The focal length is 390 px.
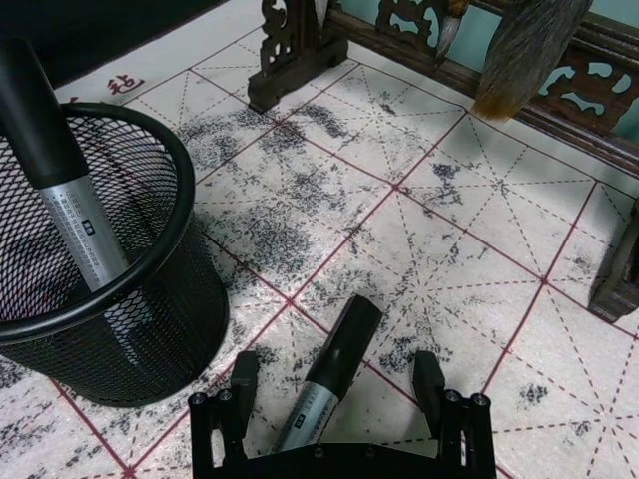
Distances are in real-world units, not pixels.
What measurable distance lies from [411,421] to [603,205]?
190mm

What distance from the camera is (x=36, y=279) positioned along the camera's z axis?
181mm

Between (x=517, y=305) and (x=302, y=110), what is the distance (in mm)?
194

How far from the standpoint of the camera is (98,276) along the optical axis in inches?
5.47

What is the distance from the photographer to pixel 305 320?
0.20 m

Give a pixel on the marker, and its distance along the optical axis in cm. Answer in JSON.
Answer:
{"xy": [339, 343], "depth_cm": 17.6}

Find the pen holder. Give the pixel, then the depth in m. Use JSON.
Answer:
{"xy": [150, 339], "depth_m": 0.134}

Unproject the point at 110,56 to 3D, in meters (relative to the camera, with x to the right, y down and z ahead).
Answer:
(-0.169, -0.150, 0.319)

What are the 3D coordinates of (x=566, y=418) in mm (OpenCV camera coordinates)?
(114, 82, 178)

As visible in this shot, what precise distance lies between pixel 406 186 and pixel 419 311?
0.281ft

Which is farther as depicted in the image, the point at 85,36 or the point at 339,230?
the point at 85,36

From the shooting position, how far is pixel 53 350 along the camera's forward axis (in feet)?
0.38

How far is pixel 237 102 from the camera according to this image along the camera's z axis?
0.29 meters

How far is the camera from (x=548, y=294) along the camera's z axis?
0.21 metres

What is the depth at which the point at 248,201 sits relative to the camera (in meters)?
0.24

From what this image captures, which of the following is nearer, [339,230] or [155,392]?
[155,392]

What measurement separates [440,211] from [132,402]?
19.3cm

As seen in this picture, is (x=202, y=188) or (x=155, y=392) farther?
(x=202, y=188)

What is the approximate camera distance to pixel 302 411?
0.534ft
